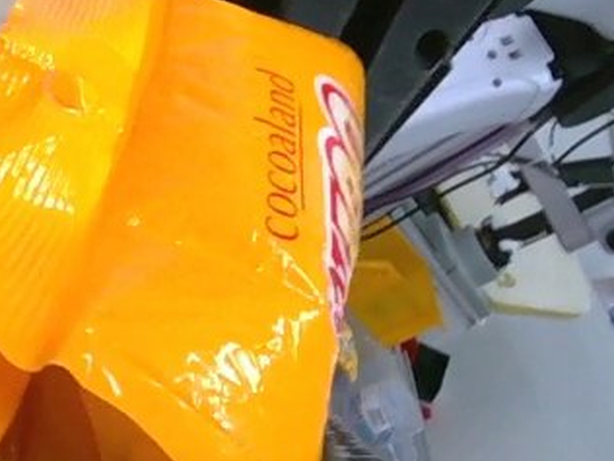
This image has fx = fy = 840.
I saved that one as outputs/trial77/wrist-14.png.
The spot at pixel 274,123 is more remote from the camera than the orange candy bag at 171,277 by 1in.
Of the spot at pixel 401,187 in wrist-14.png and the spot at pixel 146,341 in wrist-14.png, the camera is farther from the spot at pixel 401,187 in wrist-14.png.
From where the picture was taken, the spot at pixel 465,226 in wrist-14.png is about 63in away.
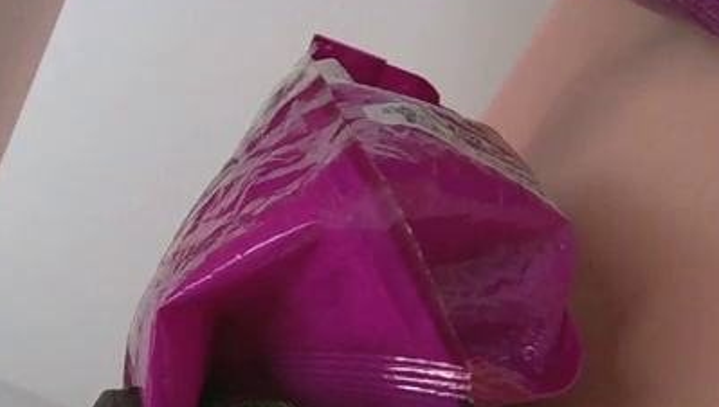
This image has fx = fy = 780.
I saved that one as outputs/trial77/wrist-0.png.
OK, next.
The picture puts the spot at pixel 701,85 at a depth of 8in.
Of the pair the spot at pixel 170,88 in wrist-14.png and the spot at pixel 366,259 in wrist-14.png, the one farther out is the spot at pixel 366,259 in wrist-14.png.
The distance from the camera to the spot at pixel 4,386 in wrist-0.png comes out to 25in.
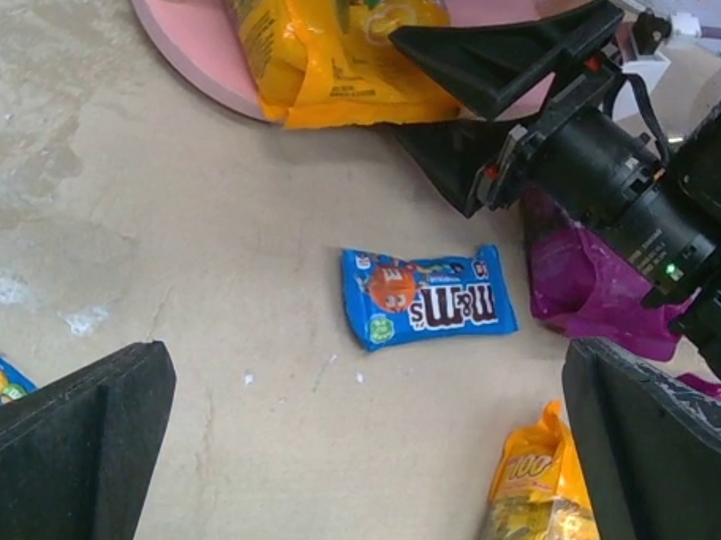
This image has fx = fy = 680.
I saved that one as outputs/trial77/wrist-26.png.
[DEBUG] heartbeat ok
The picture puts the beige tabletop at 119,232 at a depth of 14in.
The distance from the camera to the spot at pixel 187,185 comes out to 15in.
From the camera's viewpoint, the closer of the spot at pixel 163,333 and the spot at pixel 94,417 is the spot at pixel 94,417.
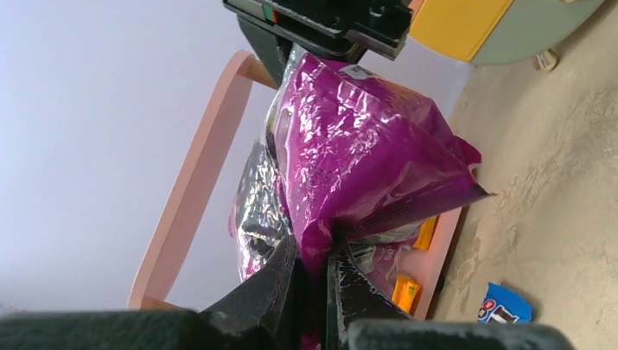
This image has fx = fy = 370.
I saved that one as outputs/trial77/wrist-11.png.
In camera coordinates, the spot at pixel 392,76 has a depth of 28in.
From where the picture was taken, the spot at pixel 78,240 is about 34in away.
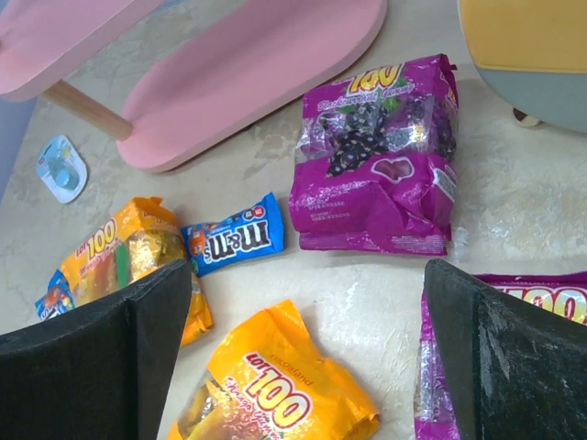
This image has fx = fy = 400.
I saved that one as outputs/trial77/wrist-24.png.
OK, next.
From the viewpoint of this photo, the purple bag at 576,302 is 9in away.
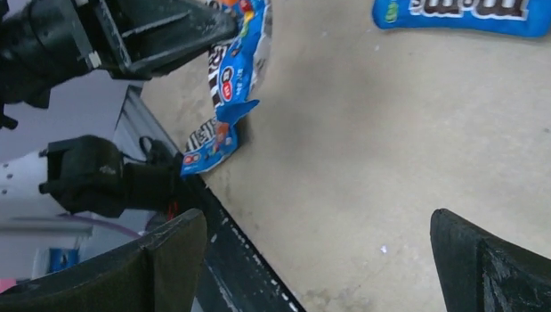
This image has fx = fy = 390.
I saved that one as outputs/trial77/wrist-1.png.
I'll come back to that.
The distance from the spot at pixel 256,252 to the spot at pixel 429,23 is 11in.
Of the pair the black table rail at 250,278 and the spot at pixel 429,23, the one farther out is the black table rail at 250,278.
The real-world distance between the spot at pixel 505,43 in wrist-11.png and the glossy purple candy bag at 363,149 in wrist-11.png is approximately 14in.
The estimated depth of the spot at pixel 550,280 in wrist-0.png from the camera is 5in.
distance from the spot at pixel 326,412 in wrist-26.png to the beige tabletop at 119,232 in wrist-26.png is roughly 6in
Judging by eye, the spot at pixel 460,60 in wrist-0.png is 18in from the camera.
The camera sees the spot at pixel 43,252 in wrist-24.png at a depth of 24in.
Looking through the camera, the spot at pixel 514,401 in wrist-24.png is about 3in away.
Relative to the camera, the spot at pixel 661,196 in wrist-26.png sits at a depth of 13in.
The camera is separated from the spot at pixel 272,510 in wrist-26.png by 14in.
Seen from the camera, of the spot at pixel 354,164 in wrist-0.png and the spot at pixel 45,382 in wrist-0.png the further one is the spot at pixel 45,382 in wrist-0.png.
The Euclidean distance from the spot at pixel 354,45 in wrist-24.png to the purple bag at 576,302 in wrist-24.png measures 12in.
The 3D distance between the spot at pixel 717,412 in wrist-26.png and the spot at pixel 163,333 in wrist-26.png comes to 12in.
